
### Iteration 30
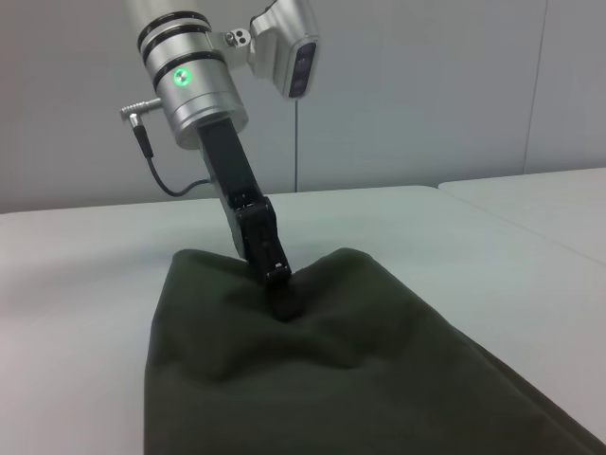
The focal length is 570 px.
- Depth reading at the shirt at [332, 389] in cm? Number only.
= 33.1

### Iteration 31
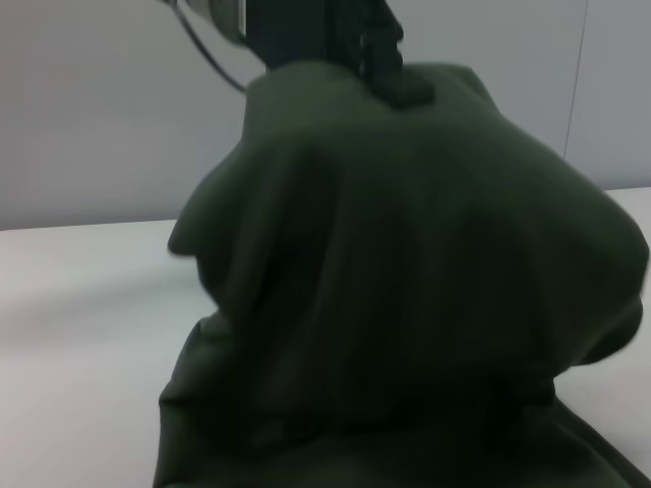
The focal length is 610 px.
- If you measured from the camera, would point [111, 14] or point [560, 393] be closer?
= point [560, 393]
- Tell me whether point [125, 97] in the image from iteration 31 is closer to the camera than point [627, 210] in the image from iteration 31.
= Yes

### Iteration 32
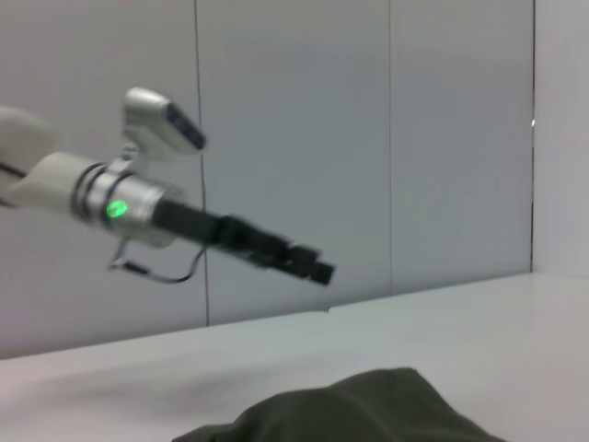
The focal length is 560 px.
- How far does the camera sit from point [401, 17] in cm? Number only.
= 107.7
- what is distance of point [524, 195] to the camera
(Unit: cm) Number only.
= 127.8
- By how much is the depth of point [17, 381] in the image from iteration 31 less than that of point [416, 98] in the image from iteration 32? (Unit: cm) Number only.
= 70.8
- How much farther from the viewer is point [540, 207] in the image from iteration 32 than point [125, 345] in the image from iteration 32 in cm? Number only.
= 47.5
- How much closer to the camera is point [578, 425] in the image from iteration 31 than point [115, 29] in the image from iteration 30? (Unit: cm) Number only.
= 34.4
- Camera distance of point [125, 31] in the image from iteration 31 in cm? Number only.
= 69.4
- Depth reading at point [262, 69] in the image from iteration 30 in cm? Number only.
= 47.6
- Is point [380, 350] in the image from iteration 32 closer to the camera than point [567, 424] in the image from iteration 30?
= No
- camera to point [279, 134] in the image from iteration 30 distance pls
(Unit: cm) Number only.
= 80.1
